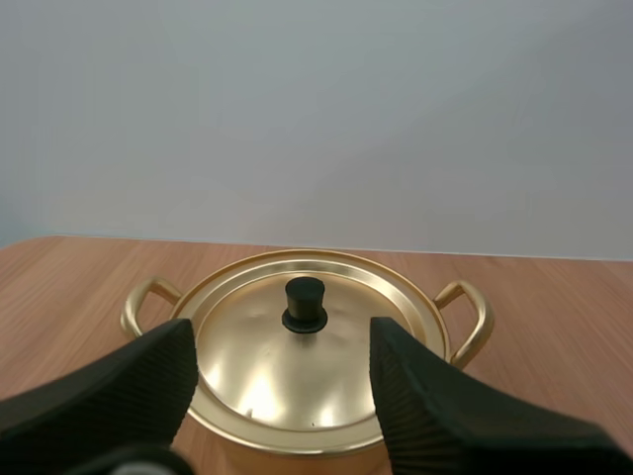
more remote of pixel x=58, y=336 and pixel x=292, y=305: pixel x=58, y=336
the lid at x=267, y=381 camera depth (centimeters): 19.7
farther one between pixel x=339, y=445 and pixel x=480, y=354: pixel x=480, y=354
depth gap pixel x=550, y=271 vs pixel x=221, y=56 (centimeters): 7.1
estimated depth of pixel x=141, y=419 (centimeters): 8.6
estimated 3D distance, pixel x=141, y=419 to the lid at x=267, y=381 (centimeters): 11.6
